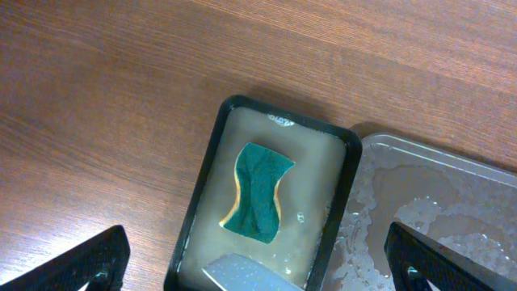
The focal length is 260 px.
**Tool tip moves 190 millimeters along its heading. Still short of the small black tray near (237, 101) afterwards?
(A) Yes
(B) No**
(A) Yes

**Operator check: the small black tray left or right of TCP?
(A) right
(B) left**
(B) left

**What's the sideways correction so the jaws line up with the green sponge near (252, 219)?**
left: 8 millimeters

